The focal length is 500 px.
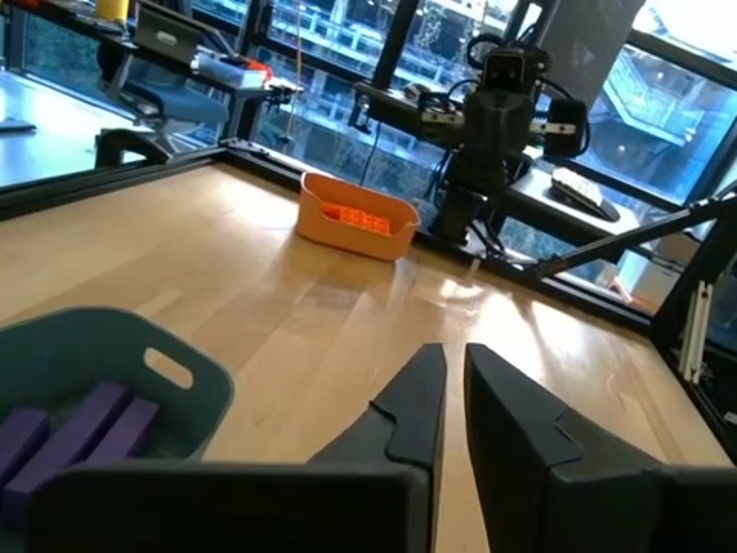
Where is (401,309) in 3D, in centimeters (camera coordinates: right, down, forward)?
(3.7, 3.6, 53.2)

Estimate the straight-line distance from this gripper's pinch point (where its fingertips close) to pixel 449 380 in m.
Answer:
0.337

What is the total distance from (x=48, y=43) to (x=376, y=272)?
3931 mm

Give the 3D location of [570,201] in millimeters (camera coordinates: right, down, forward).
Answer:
(495, -182, 1177)

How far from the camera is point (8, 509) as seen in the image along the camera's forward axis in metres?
0.210

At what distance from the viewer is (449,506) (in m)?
0.301

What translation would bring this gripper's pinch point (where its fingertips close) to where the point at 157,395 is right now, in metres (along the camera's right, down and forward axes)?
(-0.137, 0.047, 0.180)

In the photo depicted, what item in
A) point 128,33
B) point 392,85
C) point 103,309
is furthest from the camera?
point 128,33

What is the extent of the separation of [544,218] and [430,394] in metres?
1.077

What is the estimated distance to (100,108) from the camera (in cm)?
354.0

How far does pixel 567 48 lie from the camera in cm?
104.1

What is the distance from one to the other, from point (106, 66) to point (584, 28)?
100.38 inches

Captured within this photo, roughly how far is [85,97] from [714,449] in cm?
408.8

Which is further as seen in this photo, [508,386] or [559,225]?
[559,225]

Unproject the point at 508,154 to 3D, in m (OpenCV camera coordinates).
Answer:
(0.158, -0.137, 0.545)

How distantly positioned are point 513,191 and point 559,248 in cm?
16.2

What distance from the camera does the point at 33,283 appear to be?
367 millimetres

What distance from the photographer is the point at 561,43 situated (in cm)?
101.1

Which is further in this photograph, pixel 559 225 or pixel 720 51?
pixel 720 51

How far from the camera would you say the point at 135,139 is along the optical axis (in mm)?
612

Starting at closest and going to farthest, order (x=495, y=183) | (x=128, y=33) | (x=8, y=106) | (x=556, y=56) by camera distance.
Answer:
(x=495, y=183) < (x=556, y=56) < (x=128, y=33) < (x=8, y=106)

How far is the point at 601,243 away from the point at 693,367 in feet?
0.693

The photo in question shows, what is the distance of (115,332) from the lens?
11.12 inches

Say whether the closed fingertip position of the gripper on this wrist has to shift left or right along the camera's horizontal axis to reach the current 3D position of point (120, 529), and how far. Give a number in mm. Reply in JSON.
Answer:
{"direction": "left", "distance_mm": 37}

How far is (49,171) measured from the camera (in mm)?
2535

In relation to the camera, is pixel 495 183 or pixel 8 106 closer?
pixel 495 183

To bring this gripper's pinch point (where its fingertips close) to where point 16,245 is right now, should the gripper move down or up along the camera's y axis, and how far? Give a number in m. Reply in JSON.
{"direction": "up", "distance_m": 0.044}
